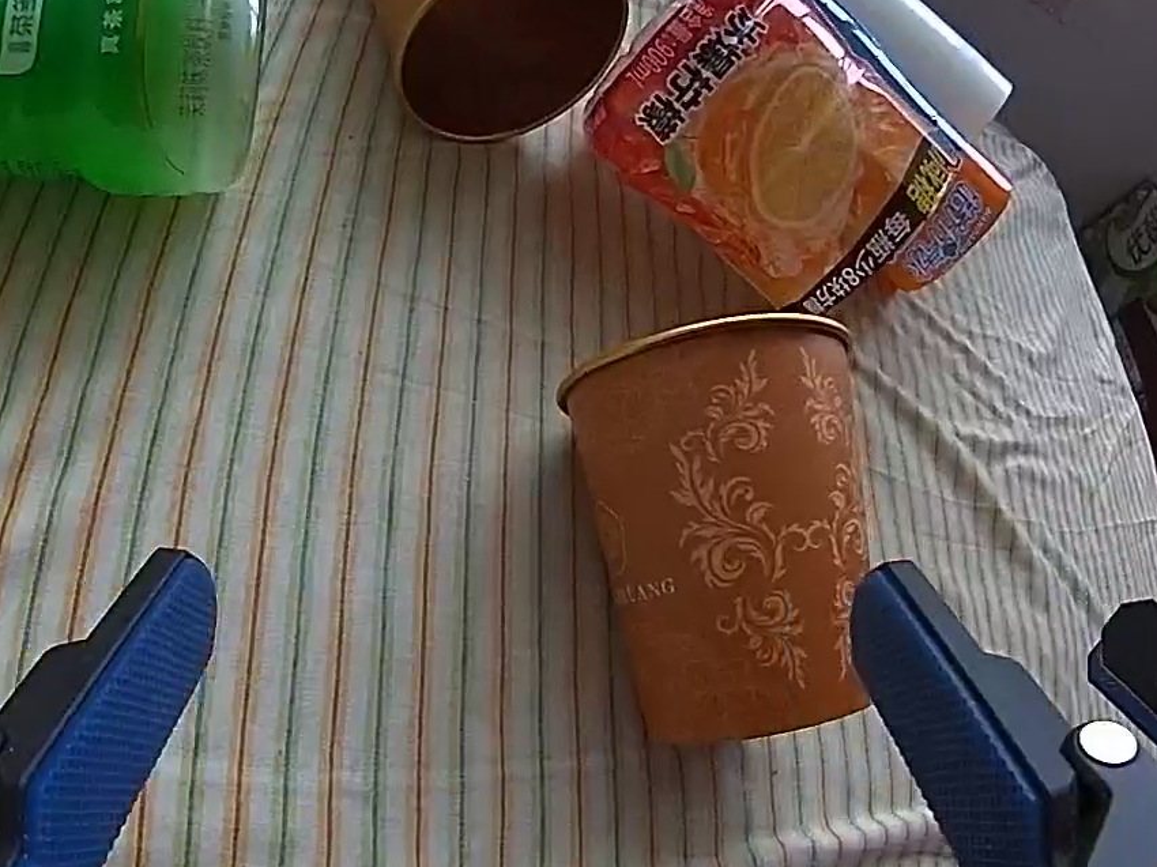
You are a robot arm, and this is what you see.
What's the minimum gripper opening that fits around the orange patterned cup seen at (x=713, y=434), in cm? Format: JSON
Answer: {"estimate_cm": 5.7}
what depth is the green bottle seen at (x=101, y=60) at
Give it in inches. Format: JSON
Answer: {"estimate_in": 5.8}
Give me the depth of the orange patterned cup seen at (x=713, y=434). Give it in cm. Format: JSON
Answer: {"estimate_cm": 16.3}
